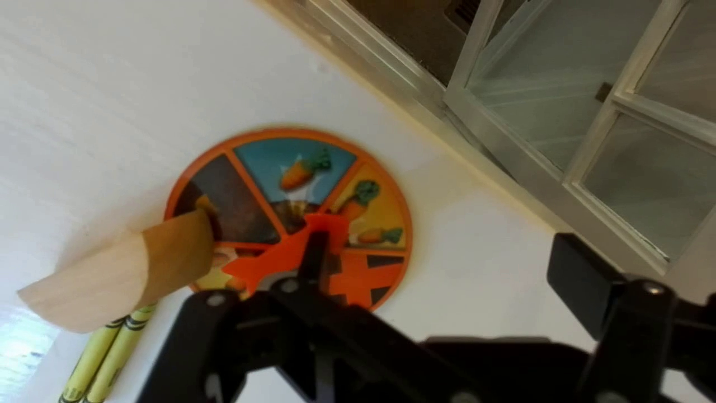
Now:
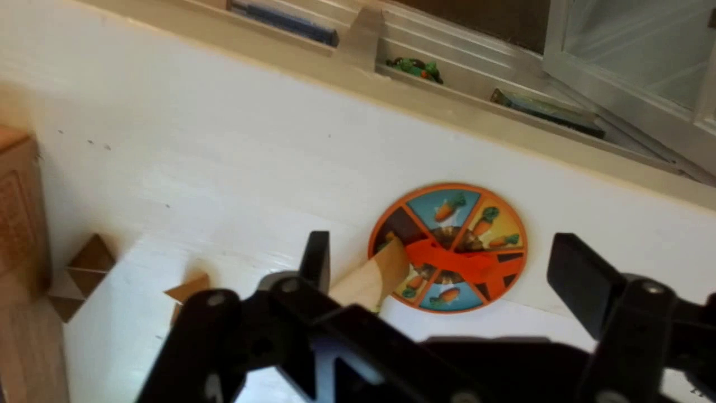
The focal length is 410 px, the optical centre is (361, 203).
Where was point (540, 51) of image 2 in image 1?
[445, 83]
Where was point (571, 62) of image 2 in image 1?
[470, 101]
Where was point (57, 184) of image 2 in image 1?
out of view
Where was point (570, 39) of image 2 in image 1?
[473, 80]
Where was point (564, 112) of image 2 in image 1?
hidden
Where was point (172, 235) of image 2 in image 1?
out of view
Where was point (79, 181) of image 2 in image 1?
out of view
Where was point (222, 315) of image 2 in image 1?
on the gripper
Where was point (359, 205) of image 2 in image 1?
[156, 132]
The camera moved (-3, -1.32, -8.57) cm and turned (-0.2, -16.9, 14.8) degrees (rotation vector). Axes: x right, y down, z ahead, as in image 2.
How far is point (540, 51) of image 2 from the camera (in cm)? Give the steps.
In image 1: (445, 83)
Lens distortion: small
Corrected for the turn = (445, 83) rotated by (0.2, 16.9, -14.8) degrees = (543, 33)
Shift in y = 33 - 51 = -18 px
Pixels from centre = 33 - 203 = -170 px
Depth = (focal length * move down - pixels from centre * move ahead) / shift = (410 * (-1.32) - (-170) * (-8.57)) / (-18) = (-541.2 - 1456.9) / (-18) = -1998.1 / (-18) = 111.0 cm
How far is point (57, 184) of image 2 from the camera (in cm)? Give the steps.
In image 1: out of view, so can't triangulate
Estimated depth ~ 24.4 cm
